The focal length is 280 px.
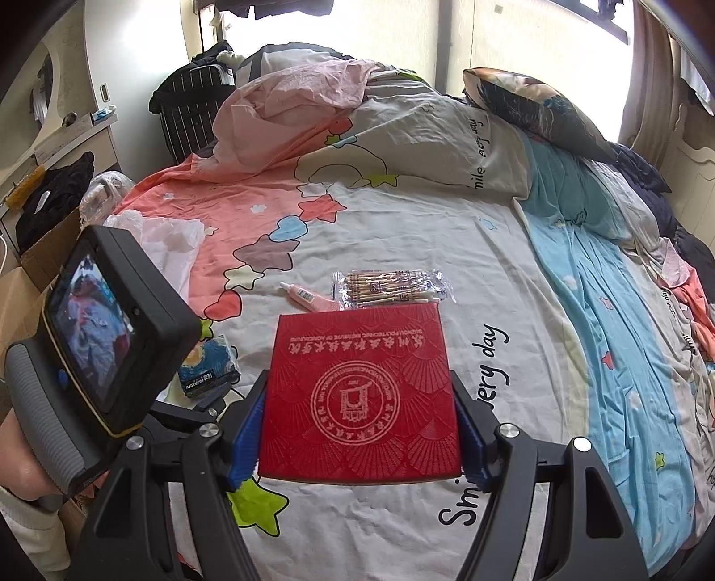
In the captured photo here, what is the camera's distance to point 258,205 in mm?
443

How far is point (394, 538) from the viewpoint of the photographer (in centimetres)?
16.0

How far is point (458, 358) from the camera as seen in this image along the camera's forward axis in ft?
0.85

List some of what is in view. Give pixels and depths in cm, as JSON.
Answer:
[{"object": "red box", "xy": [360, 393], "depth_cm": 9.3}]

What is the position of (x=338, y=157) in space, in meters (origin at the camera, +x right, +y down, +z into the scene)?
(-0.039, -0.286, 0.475)

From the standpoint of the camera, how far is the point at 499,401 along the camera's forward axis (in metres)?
0.23

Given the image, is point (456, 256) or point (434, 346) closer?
point (434, 346)

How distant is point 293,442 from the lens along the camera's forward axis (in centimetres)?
8.5

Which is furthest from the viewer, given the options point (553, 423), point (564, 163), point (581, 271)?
point (564, 163)

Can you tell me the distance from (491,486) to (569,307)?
335mm

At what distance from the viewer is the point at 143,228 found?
0.40 meters

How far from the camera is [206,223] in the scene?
40.9 centimetres

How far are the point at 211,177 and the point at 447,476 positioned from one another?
25.86 inches

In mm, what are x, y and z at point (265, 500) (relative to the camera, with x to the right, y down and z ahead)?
(-76, 161, 176)

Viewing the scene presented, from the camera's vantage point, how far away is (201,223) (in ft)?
1.25

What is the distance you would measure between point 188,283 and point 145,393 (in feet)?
0.89

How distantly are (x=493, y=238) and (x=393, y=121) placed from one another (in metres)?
0.28

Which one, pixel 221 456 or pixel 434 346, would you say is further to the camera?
pixel 434 346
